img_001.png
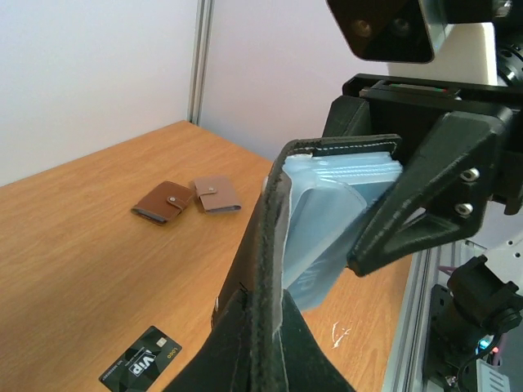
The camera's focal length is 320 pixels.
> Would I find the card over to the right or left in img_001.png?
left
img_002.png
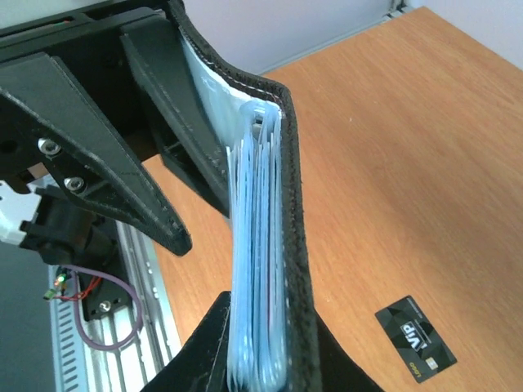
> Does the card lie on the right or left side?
right
